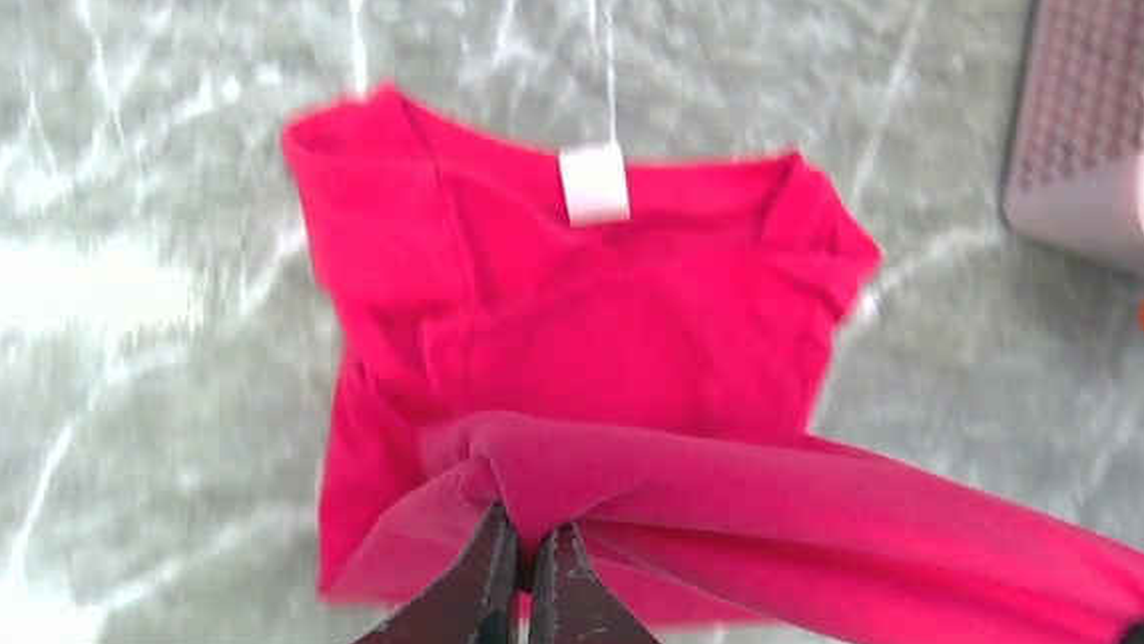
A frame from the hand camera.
Find the depth of the white lattice basket. [metres] Approx. 0.370 meters
For a two-finger grasp, how wide is the white label (metres)? Approx. 0.025 meters
Checking: how far is the white label from my camera right now (metres)? Approx. 0.318 meters
